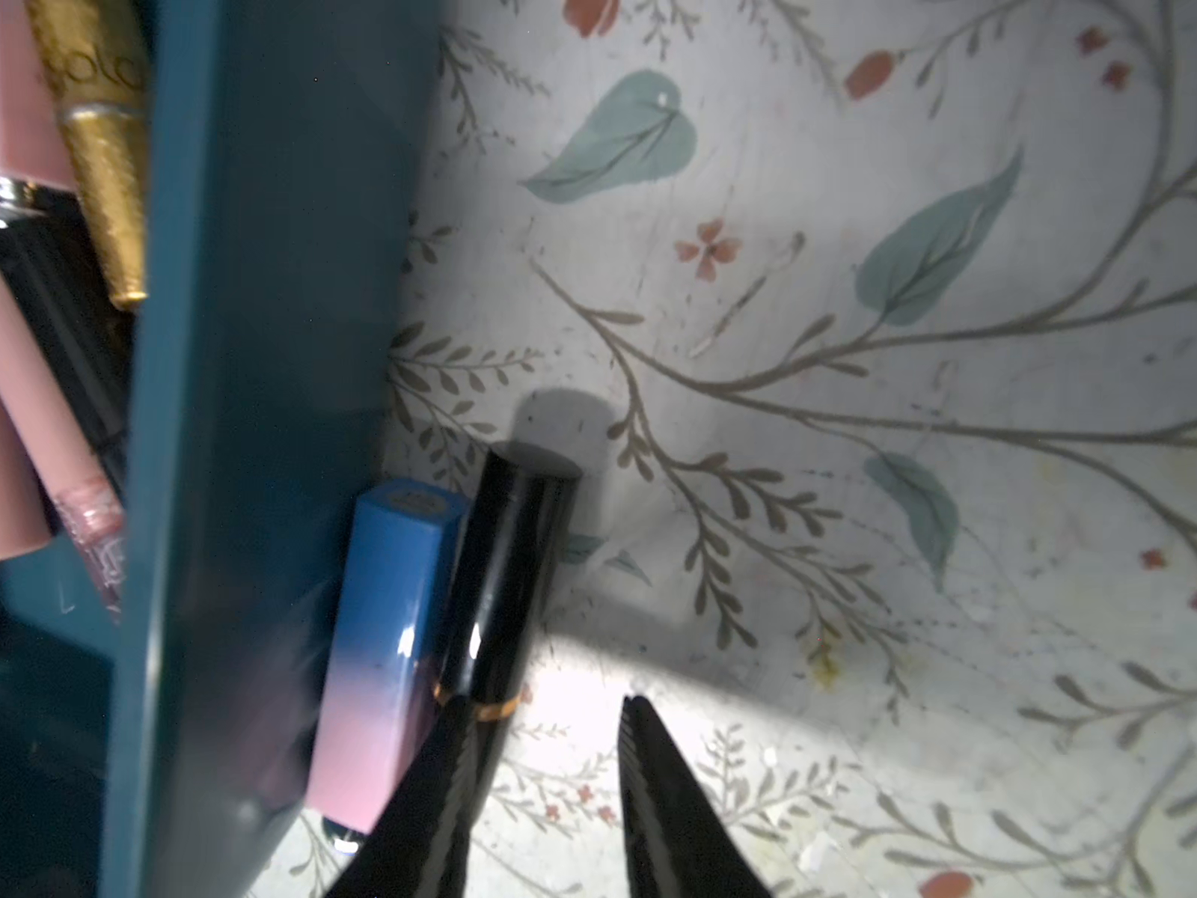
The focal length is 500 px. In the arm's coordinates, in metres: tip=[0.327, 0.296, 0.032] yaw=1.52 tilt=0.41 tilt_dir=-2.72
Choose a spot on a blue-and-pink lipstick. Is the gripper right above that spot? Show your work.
Blue-and-pink lipstick: at (395, 622)
Spot straight below the gripper: (575, 664)
Error right in the picture ≈ -0.033 m
Error up in the picture ≈ 0.015 m
Picture right, in the arm's axes = (cos(yaw), sin(yaw)) = (cos(1.52), sin(1.52)) = (0.051, 0.999)
Picture up, in the arm's axes = (-sin(yaw), cos(yaw)) = (-0.999, 0.051)
Move = error right · picture right + error up · picture up = -0.033 · (0.051, 0.999) + 0.015 · (-0.999, 0.051) = (-0.017, -0.032) m
Target = tip + move = (0.327, 0.296) + (-0.017, -0.032) = (0.310, 0.264) m
Distance to move = √((-0.017)² + (-0.032)²) = 0.036 m
Lined up (within 0.02 m)? 0.036 ≥ 0.02, so no
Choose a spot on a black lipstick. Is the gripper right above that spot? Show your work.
Black lipstick: at (510, 560)
Spot straight below the gripper: (575, 664)
Error right in the picture ≈ -0.009 m
Error up in the picture ≈ 0.028 m
Picture right, in the arm's axes = (cos(yaw), sin(yaw)) = (cos(1.52), sin(1.52)) = (0.051, 0.999)
Picture up, in the arm's axes = (-sin(yaw), cos(yaw)) = (-0.999, 0.051)
Move = error right · picture right + error up · picture up = -0.009 · (0.051, 0.999) + 0.028 · (-0.999, 0.051) = (-0.028, -0.008) m
Target = tip + move = (0.327, 0.296) + (-0.028, -0.008) = (0.299, 0.288) m
Distance to move = √((-0.028)² + (-0.008)²) = 0.029 m
Lined up (within 0.02 m)? 0.029 ≥ 0.02, so no
